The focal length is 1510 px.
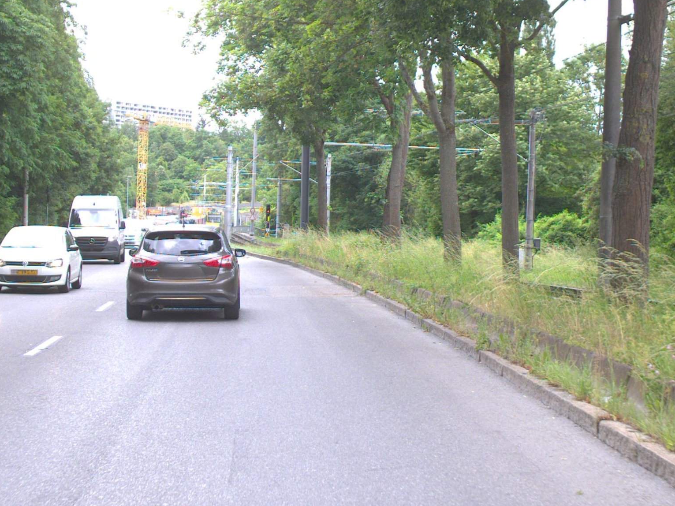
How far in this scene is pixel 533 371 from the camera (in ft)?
47.0

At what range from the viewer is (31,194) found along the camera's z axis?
77438mm

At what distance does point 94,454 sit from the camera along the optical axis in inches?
394

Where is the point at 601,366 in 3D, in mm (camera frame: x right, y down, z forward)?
(2300, 980, 13222)

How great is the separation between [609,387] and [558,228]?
66300 mm

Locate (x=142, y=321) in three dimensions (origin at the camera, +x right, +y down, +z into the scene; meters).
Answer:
(-2.97, 1.05, 23.00)

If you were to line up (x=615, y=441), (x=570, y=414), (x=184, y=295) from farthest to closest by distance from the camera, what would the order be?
(x=184, y=295) → (x=570, y=414) → (x=615, y=441)

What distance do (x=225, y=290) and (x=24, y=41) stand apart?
29559 millimetres

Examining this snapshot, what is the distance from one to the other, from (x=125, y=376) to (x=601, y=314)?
4902mm

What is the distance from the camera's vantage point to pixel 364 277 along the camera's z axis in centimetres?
3668

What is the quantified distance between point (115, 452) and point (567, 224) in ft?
221

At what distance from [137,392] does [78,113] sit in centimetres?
6000

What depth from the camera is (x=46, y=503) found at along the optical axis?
8202mm

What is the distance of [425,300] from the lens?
25.0 metres

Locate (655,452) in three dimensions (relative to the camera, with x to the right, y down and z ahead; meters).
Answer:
(1.99, 1.24, 9.50)

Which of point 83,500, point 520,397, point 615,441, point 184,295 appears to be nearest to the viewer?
point 83,500

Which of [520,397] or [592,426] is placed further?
[520,397]

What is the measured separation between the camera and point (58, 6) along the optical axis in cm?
6257

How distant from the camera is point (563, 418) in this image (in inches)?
470

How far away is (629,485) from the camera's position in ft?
29.5

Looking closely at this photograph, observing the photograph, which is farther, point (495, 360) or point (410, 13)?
point (410, 13)

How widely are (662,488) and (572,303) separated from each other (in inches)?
255
